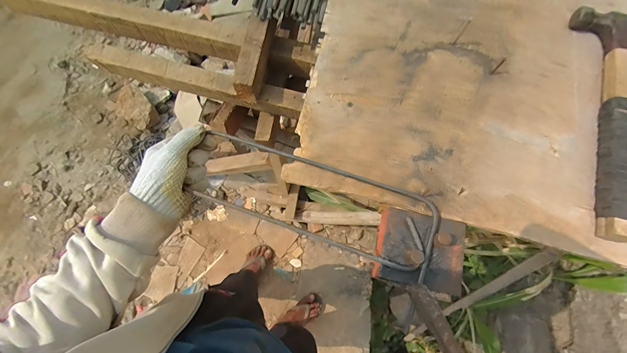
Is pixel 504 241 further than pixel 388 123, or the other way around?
pixel 504 241

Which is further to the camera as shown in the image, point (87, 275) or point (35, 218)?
point (35, 218)

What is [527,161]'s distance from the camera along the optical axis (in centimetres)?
39.3

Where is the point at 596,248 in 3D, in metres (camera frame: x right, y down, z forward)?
(0.350, 0.088, 0.359)

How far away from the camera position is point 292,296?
51.35 inches

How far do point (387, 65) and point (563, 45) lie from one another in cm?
27.2

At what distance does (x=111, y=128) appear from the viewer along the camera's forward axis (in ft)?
5.04

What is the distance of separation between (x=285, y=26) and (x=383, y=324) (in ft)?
5.22

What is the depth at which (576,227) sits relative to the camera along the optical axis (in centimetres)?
36.4

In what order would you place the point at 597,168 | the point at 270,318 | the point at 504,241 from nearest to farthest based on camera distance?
the point at 597,168 < the point at 504,241 < the point at 270,318

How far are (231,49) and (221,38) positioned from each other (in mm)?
25

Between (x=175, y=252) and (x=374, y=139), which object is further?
(x=175, y=252)

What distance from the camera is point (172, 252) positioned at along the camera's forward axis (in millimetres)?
1341

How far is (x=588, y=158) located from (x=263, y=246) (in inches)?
46.26

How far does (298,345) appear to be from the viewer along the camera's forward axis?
2.701ft

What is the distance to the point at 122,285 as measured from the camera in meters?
0.34

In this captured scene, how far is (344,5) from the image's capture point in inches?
18.65

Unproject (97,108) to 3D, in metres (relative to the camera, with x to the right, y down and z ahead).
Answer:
(-1.174, -0.369, 1.582)

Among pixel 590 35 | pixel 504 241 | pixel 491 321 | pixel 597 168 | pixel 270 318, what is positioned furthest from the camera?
pixel 491 321

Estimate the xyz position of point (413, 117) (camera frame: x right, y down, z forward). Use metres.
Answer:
(0.144, -0.084, 0.419)

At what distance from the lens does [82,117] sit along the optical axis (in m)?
1.55

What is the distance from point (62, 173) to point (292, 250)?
117.1cm

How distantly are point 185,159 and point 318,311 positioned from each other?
3.440 ft
